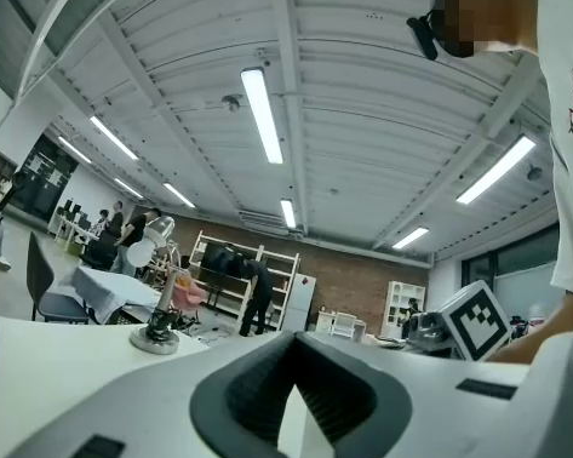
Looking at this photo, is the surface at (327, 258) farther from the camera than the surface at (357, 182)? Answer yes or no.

yes

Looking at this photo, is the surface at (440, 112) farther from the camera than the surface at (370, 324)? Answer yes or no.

no

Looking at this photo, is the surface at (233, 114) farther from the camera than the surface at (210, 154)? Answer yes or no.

no

